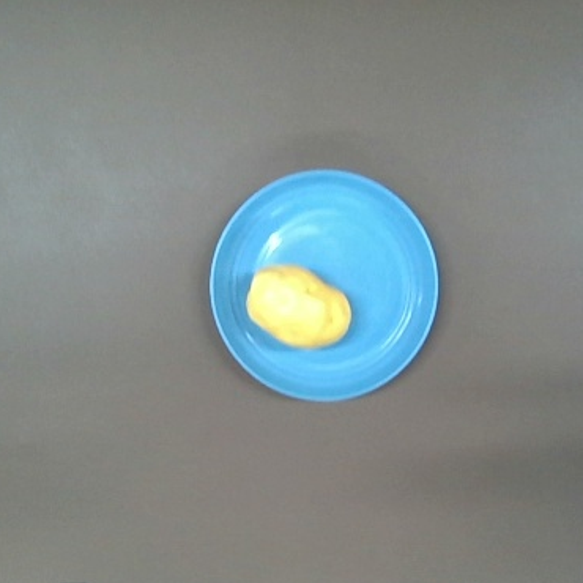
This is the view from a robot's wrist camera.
Out of the yellow potato and the blue plate at (330, 222), which is bigger in real life?
blue plate
If the robot picked up the yellow potato, which way would it have to carry it in the image to reach the blue plate at (330, 222), down or up?
up
